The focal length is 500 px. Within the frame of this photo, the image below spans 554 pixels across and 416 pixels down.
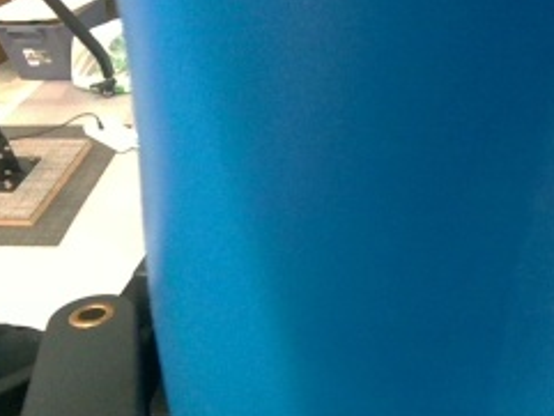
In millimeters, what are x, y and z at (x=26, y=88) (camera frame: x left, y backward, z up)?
(1029, -2110, 495)

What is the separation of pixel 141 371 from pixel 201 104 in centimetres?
4.8

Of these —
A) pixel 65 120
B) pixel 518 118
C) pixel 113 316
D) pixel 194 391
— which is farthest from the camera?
pixel 65 120

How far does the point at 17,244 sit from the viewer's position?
1.36m

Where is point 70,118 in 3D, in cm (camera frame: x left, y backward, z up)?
(75.3, -186.9, 33.0)

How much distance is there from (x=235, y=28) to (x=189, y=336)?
1.54 inches

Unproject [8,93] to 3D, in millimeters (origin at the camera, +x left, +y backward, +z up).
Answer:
(1094, -2093, 471)

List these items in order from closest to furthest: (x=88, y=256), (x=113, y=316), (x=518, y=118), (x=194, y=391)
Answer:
(x=518, y=118) → (x=194, y=391) → (x=113, y=316) → (x=88, y=256)

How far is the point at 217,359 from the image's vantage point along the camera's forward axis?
0.06 metres

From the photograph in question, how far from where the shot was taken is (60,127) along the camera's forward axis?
1.82 metres

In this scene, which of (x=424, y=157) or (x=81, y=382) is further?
(x=81, y=382)

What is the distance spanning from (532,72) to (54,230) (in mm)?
1484

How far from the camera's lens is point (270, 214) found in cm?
4.8

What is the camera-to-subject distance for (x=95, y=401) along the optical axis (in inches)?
2.76

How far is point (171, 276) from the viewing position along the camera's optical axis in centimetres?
6.4

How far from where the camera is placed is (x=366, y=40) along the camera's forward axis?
0.04 meters

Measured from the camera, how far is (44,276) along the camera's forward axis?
124.9cm

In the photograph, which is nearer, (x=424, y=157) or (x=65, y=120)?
(x=424, y=157)

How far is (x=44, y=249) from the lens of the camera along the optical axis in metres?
1.33

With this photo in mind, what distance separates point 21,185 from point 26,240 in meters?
0.26

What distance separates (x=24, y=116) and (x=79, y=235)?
2.678ft

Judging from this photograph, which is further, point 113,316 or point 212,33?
point 113,316
